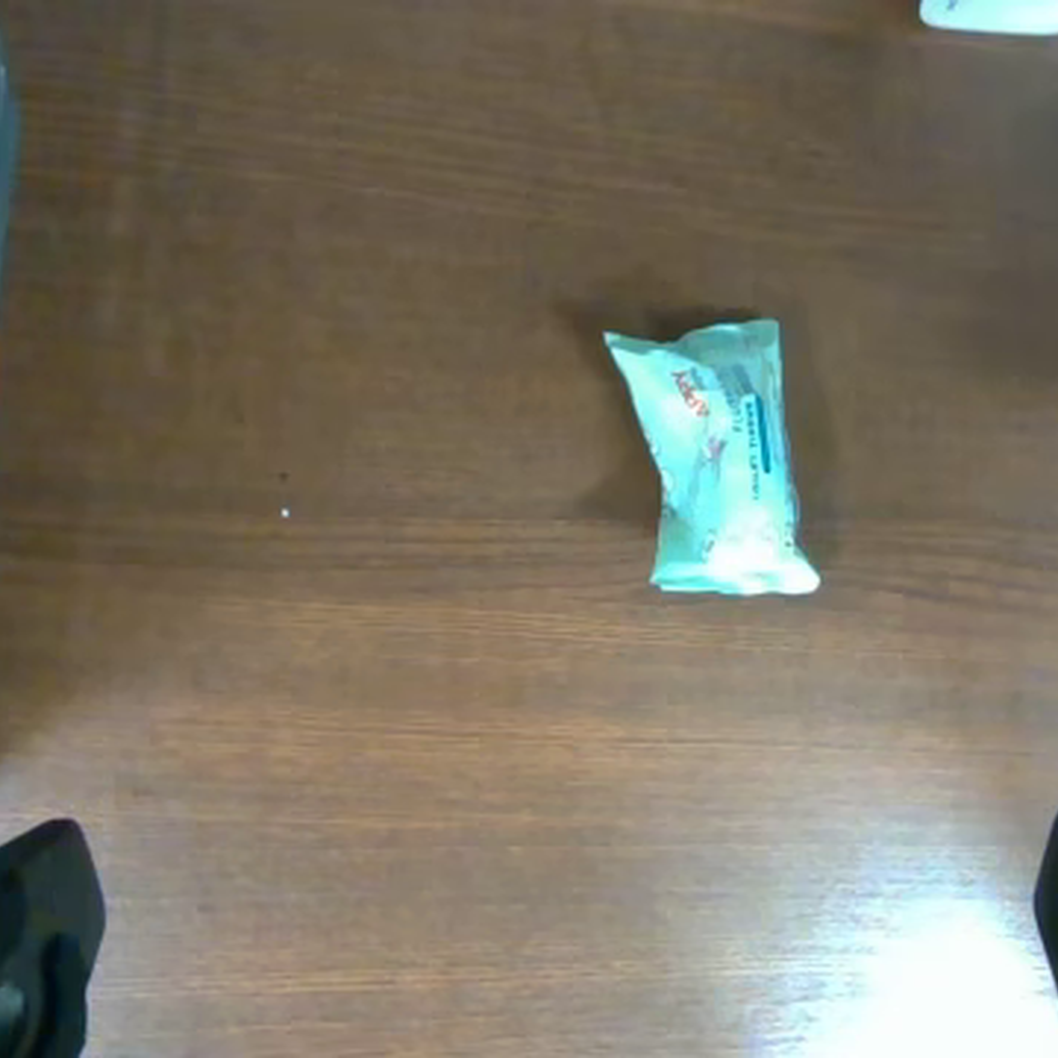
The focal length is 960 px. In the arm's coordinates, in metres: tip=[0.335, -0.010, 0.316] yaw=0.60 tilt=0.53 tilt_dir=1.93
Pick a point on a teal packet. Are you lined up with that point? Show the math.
Teal packet: at (706, 380)
Where the gripper would land: (474, 649)
Offset right in the picture ≈ 0.094 m
Offset up in the picture ≈ 0.114 m
Picture right, in the arm's axes = (cos(yaw), sin(yaw)) = (cos(0.60), sin(0.60)) = (0.825, 0.565)
Picture up, in the arm's axes = (-sin(yaw), cos(yaw)) = (-0.565, 0.825)
Move = offset right · picture right + offset up · picture up = 0.094 · (0.825, 0.565) + 0.114 · (-0.565, 0.825) = (0.013, 0.147) m
Target = tip + move = (0.335, -0.010) + (0.013, 0.147) = (0.348, 0.137) m
Length of the move = √(0.013² + 0.147²) = 0.148 m
Lined up (within 0.02 m)? 0.148 ≥ 0.02, so no
